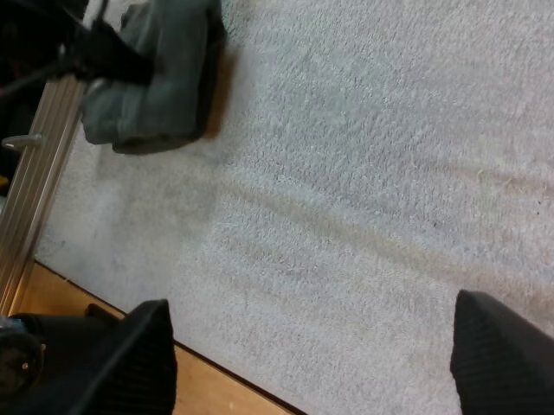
**Question:** Is it the spot at pixel (x=336, y=397) or the spot at pixel (x=156, y=239) that's farther from the camera?
**Answer:** The spot at pixel (x=156, y=239).

**Question:** Distance of the spot at pixel (x=368, y=25) from the lens? Report lengths in cm.
**Answer:** 43.2 cm.

**Question:** Tell me the distance from the viewpoint to the spot at pixel (x=226, y=132). Report lengths in cm.
**Answer:** 50.0 cm.

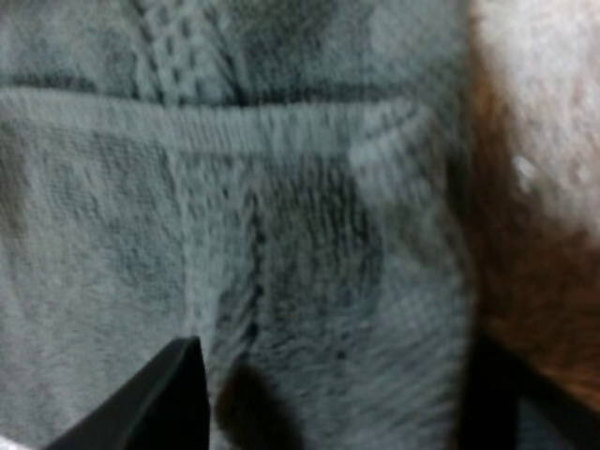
**Question:** Is it the spot at pixel (x=507, y=118) or the spot at pixel (x=42, y=54) that's farther from the camera?
**Answer:** The spot at pixel (x=42, y=54).

**Question:** Distance of the spot at pixel (x=350, y=315) from the lens? Report lengths in cm.
**Answer:** 11.2 cm.

**Question:** Tell me the distance from the viewpoint to the spot at pixel (x=139, y=283). Report lengths in cm.
**Answer:** 14.8 cm.

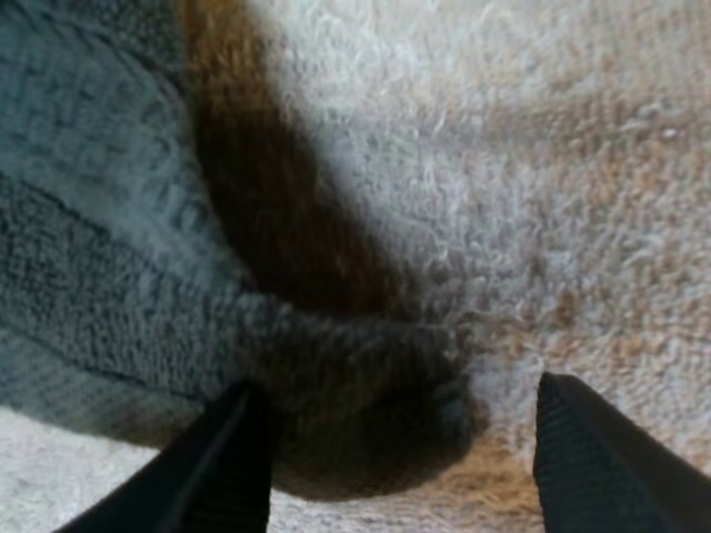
**Question:** Is it the spot at pixel (x=269, y=212) or the spot at pixel (x=672, y=486) that's farther from the camera?
**Answer:** The spot at pixel (x=269, y=212).

**Question:** Distance of the spot at pixel (x=378, y=434) from the lens? Report lengths in cm.
**Answer:** 13.6 cm.

**Question:** Tell me the distance from the viewpoint to the spot at pixel (x=114, y=73). Report lengths in cm.
**Answer:** 12.5 cm.

